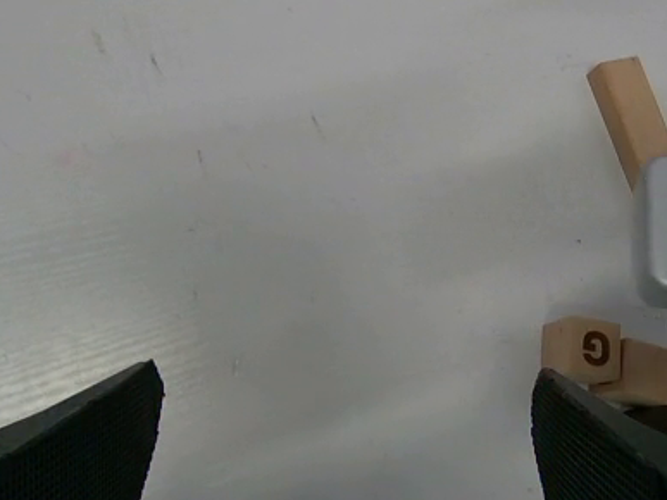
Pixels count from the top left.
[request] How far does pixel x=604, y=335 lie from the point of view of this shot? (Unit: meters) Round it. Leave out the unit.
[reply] 0.33
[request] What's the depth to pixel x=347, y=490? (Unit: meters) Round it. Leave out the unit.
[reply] 0.31
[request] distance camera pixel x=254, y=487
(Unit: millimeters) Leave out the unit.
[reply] 306
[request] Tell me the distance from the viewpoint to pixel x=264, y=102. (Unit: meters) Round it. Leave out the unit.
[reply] 0.36
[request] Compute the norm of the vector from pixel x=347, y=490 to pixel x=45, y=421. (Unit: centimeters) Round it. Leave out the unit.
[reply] 23
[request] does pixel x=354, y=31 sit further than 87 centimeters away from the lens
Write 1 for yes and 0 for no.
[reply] 0
